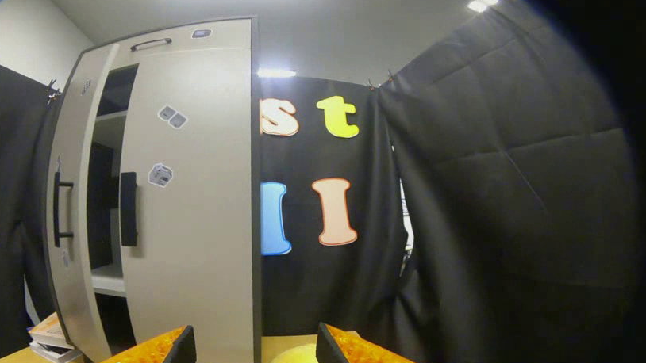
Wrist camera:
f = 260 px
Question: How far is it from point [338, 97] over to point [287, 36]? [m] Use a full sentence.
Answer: The straight-line distance between point [338, 97] and point [287, 36] is 0.452 m.

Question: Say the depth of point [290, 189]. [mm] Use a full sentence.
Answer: Point [290, 189] has a depth from the camera of 584 mm.

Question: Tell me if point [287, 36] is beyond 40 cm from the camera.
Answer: yes

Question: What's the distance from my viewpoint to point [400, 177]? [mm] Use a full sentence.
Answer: Seen from the camera, point [400, 177] lies at a depth of 676 mm.

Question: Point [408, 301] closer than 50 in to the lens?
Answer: yes

